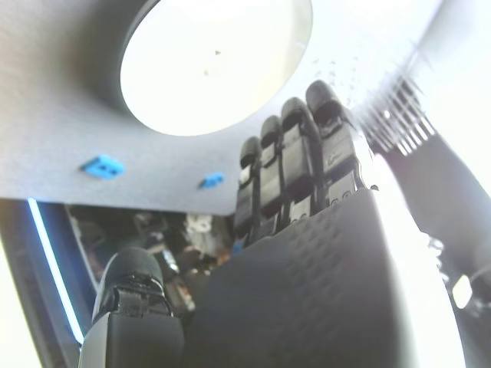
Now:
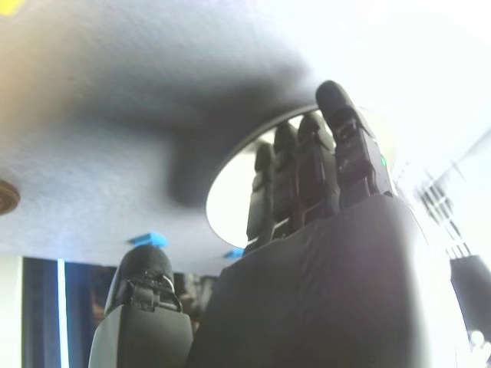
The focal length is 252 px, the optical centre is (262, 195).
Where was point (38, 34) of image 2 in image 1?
out of view
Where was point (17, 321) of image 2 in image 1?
[7, 277]
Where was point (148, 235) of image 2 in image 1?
[98, 159]
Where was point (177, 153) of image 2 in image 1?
[80, 38]
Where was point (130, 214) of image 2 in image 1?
[64, 131]
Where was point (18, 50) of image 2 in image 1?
out of view
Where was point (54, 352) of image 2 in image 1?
[54, 298]
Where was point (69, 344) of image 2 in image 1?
[68, 291]
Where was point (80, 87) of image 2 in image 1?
out of view
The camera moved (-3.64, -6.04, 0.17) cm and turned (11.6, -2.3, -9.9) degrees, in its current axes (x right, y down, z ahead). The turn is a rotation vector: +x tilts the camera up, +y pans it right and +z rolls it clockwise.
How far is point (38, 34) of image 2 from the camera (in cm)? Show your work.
In image 1: out of view, so can't triangulate
Depth ≈ 10.5 cm
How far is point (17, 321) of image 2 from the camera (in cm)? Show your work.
In image 1: (7, 277)
Lens distortion: too large to triangulate
Depth ≈ 39.3 cm
